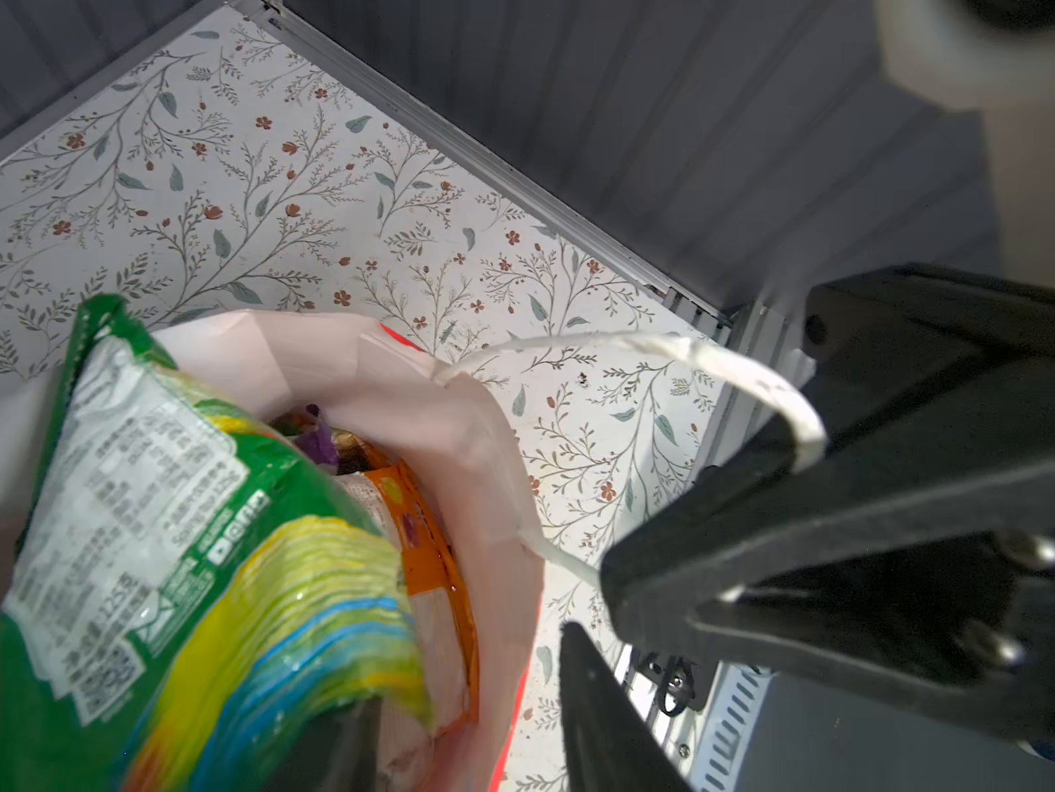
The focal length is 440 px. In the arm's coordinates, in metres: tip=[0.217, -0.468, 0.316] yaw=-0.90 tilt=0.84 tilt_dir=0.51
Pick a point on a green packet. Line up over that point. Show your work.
Green packet: at (204, 612)
Going straight down, the gripper lands at: (408, 593)
Offset right in the picture ≈ -0.056 m
Offset up in the picture ≈ 0.006 m (as if seen from straight overhead; perspective puts the point's pixel below the landing spot)
Picture right, in the arm's axes = (cos(yaw), sin(yaw)) = (cos(-0.90), sin(-0.90)) = (0.622, -0.783)
Picture up, in the arm's axes = (-sin(yaw), cos(yaw)) = (0.783, 0.622)
Move = offset right × picture right + offset up × picture up = -0.056 × (0.622, -0.783) + 0.006 × (0.783, 0.622) = (-0.030, 0.048) m
New position = tip + move = (0.217, -0.468) + (-0.030, 0.048) = (0.187, -0.420) m
Distance to move = √((-0.030)² + 0.048²) = 0.057 m
Already lined up (within 0.02 m)? 0.057 ≥ 0.02, so no
